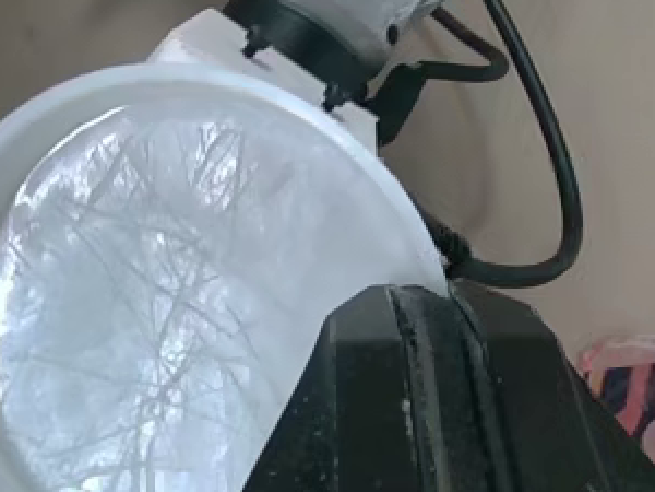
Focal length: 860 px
Give me the depth of the translucent white plastic lid located at (164, 340). Give it in cm.
=> ~11.0 centimetres
Give me the depth of the spot at pixel (171, 350). Give it in cm.
=> ~11.0 centimetres
Give me the depth of the spot at pixel (14, 9). Give it in cm.
=> ~27.0 centimetres
Give me the depth of the spot at pixel (105, 237). Give it in cm.
=> ~11.1 centimetres
Give me the depth of the spot at pixel (215, 250). Give it in cm.
=> ~11.2 centimetres
